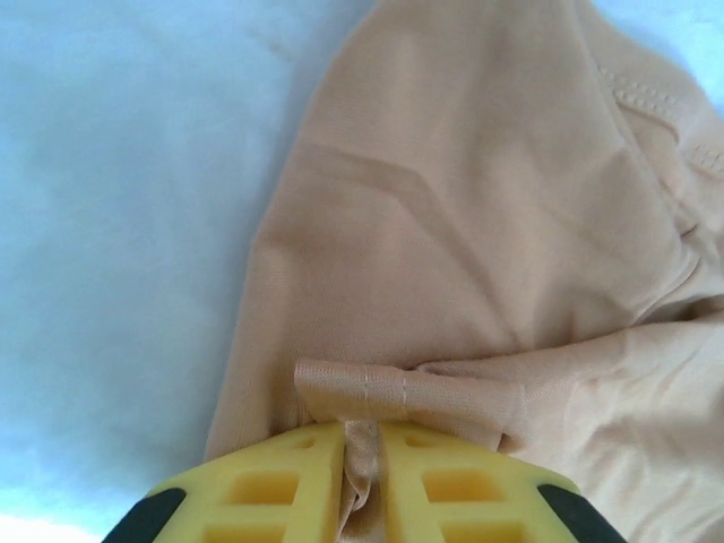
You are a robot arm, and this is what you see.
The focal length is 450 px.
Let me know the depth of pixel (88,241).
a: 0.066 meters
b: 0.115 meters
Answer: a
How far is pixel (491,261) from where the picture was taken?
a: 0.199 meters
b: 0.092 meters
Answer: b
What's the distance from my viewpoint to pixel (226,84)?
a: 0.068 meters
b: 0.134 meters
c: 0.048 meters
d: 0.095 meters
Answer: a
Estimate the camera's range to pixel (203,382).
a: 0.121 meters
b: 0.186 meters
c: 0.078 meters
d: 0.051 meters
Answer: c
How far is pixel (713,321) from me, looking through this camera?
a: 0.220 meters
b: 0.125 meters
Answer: b
